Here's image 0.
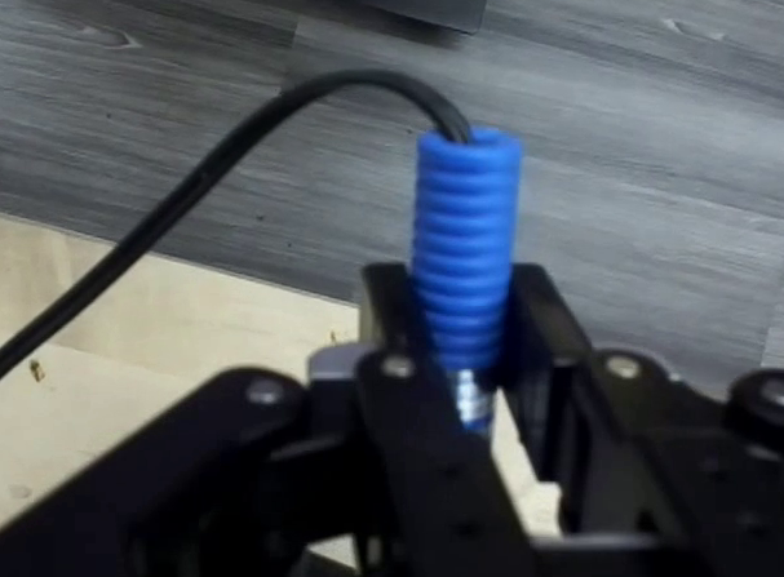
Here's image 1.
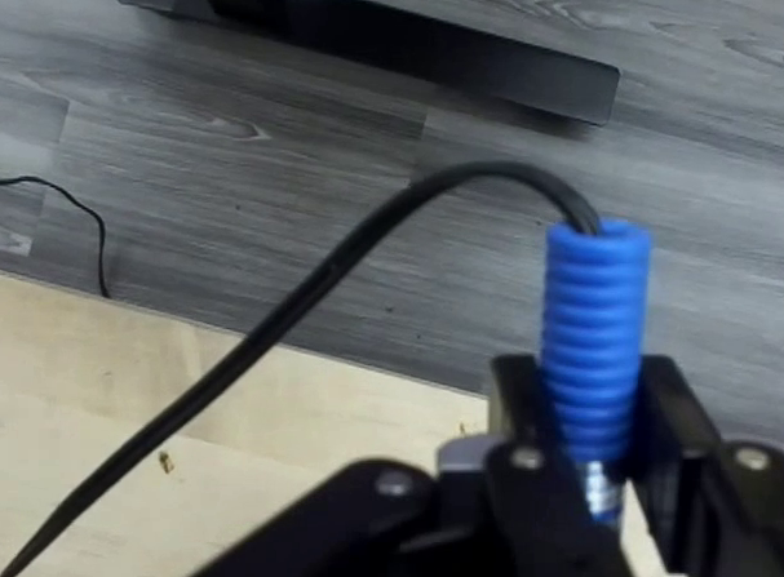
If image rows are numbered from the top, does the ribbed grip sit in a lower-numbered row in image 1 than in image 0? No
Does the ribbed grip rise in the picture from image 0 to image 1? No
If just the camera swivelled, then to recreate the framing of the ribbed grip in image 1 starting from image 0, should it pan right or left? Left
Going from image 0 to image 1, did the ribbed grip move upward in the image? No
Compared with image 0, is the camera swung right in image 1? No
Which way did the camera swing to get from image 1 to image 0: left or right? Right
